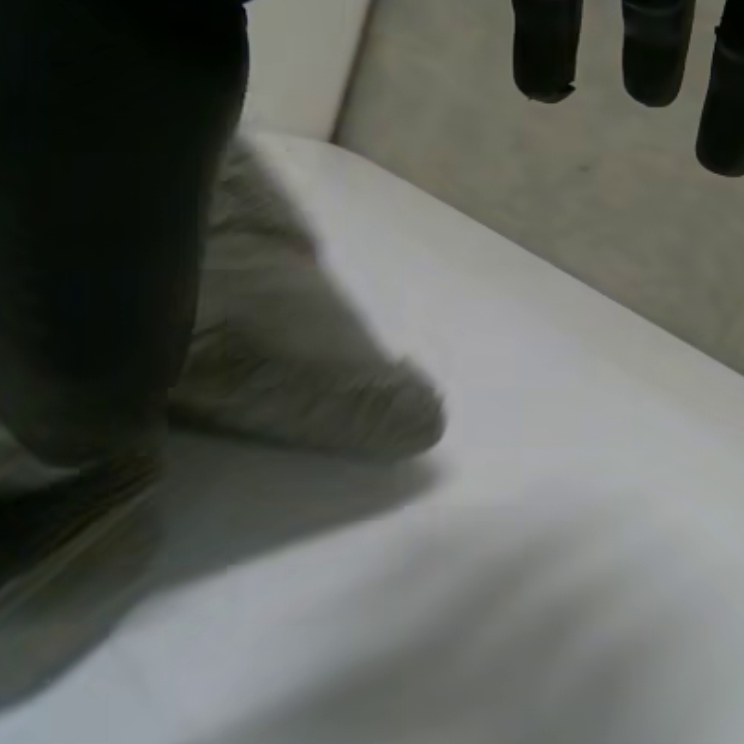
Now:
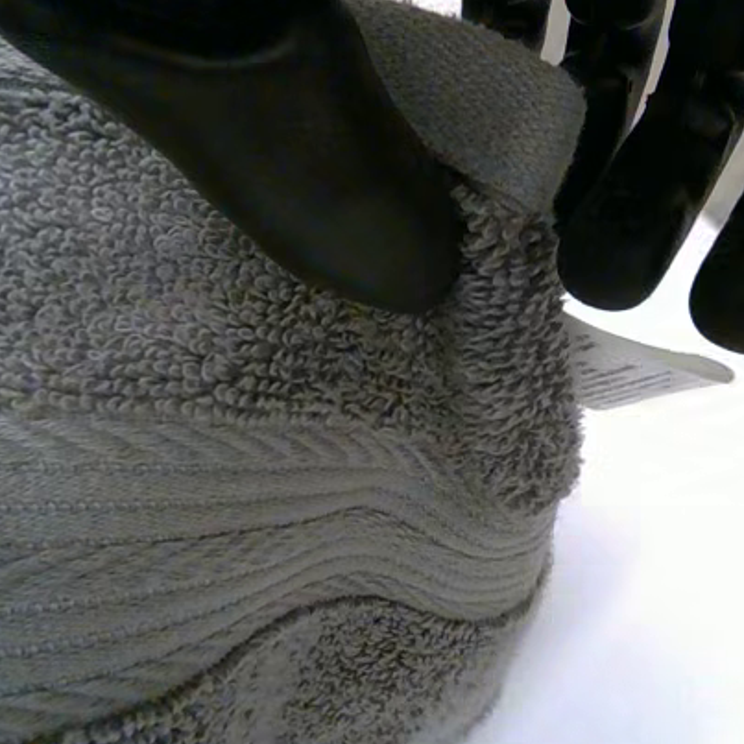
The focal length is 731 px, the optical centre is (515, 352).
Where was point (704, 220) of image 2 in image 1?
out of view
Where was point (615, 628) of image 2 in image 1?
out of view
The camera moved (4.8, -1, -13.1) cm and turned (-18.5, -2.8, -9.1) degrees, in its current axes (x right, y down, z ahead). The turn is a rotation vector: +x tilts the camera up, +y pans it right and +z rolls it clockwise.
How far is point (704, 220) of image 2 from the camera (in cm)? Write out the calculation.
Same point in image 1: out of view, so can't triangulate
Estimated depth ≈ 72.4 cm
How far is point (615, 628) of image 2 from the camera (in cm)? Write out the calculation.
Same point in image 1: out of view, so can't triangulate
Estimated depth ≈ 36.0 cm
